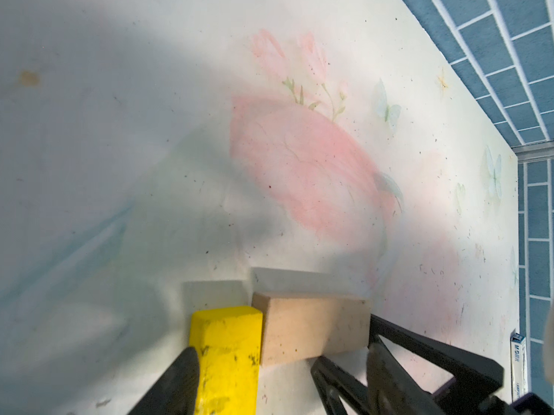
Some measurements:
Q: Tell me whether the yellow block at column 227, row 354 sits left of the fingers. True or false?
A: True
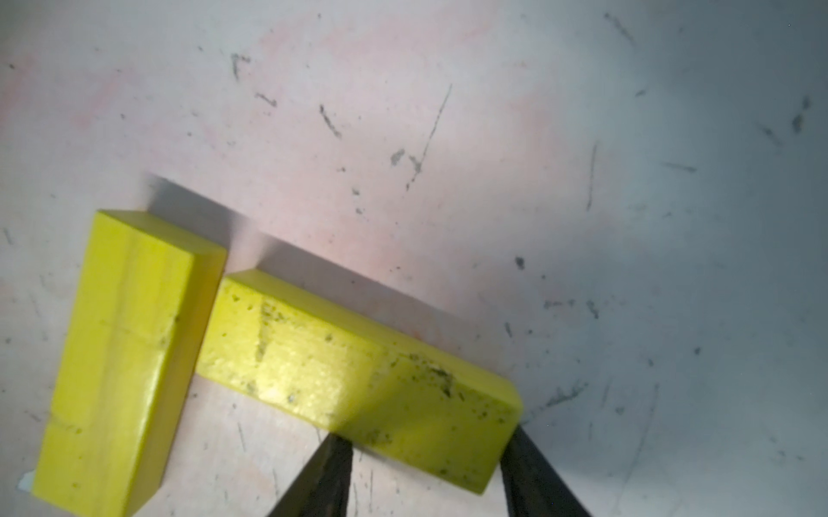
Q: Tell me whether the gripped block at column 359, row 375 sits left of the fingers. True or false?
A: True
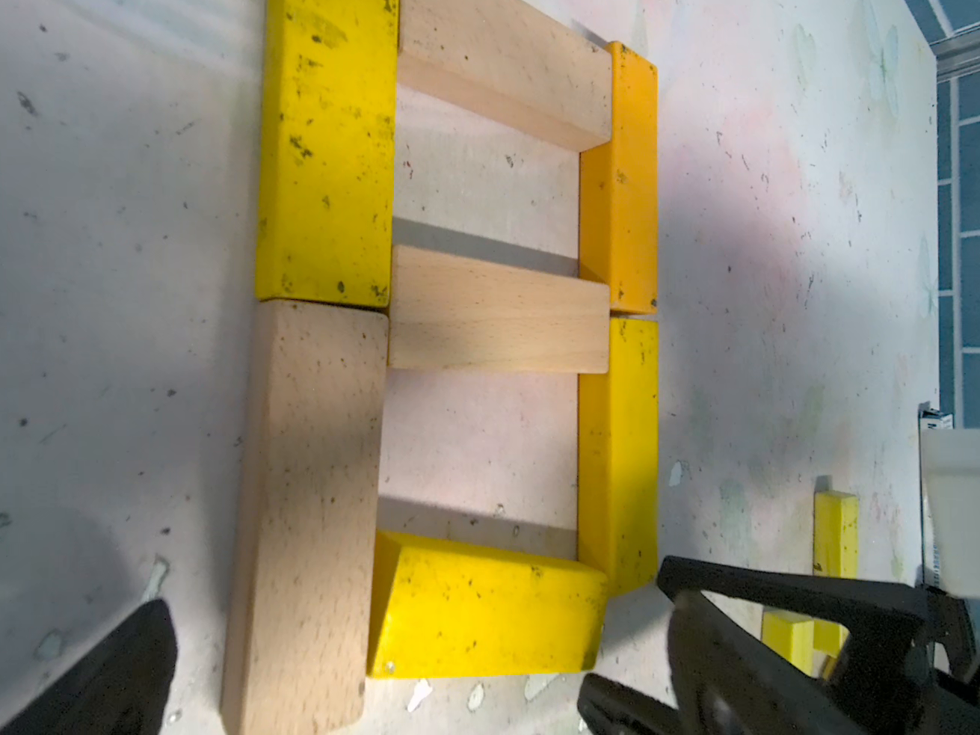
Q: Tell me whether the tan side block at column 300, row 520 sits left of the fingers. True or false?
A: True
